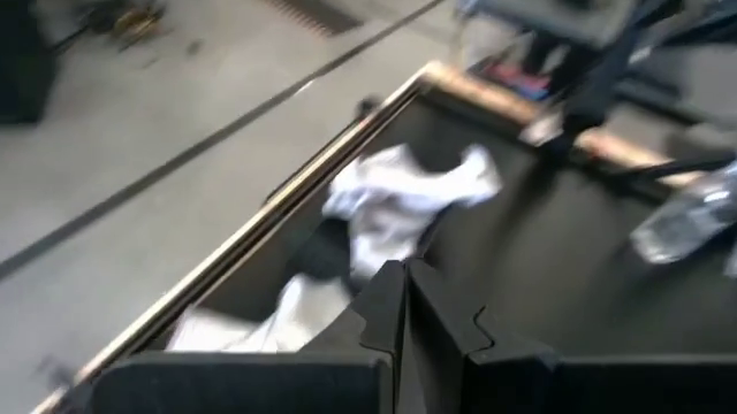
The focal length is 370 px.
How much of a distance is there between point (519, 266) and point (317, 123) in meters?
1.759

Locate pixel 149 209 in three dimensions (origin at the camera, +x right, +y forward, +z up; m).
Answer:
(-0.995, 1.655, 0.003)

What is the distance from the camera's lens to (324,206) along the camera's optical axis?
2.155 ft

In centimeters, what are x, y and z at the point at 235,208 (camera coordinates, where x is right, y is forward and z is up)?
(-62.5, 170.9, 0.9)

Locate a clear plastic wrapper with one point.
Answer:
[689,216]

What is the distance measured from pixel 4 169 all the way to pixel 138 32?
4.463 feet

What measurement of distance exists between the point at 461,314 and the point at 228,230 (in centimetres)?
168.5

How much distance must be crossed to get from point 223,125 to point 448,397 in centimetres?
223.6

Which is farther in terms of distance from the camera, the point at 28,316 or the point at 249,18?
the point at 249,18

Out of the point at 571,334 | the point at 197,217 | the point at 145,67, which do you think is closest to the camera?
the point at 571,334

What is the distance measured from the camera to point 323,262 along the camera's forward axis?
596 millimetres

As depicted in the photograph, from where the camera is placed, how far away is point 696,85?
39.53 inches

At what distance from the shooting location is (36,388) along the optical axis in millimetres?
1173

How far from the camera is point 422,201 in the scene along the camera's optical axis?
0.553 meters

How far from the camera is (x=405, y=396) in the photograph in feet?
1.594

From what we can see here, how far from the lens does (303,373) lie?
35 millimetres

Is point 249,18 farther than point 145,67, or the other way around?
point 249,18

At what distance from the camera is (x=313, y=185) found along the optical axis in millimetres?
693
